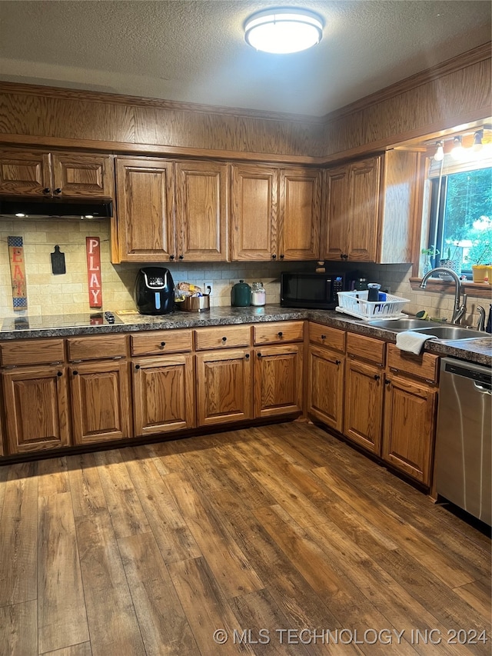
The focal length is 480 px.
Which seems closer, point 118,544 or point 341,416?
point 118,544

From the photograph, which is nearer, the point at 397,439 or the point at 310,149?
the point at 397,439

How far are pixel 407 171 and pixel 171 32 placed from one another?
6.18 feet

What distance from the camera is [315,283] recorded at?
3867 mm

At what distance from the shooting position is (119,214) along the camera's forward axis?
11.4ft

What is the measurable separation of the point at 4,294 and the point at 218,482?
6.79 ft

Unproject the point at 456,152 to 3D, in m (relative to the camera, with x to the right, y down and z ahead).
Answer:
(1.43, -1.19, 3.28)

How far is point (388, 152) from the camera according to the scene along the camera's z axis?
335 cm

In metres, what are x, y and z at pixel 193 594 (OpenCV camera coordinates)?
(-0.22, 1.10, 2.00)

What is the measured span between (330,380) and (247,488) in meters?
1.10

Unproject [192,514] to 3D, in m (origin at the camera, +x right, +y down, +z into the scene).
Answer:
(-0.29, 1.00, 2.59)

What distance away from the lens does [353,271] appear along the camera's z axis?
3.99 metres

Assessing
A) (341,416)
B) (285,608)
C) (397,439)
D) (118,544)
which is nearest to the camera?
(285,608)

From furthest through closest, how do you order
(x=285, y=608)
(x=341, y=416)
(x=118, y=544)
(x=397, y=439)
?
(x=341, y=416)
(x=397, y=439)
(x=118, y=544)
(x=285, y=608)

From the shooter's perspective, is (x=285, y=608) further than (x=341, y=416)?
No

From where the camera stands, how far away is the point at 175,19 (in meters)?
2.24

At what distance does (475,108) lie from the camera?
2578mm

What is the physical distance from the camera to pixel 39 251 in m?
3.57

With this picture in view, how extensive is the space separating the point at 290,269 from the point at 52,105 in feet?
7.51

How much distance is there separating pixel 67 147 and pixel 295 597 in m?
3.00

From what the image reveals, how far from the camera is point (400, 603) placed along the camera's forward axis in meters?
1.94

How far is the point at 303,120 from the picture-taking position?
3.86 metres

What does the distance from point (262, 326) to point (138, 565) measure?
6.32 feet
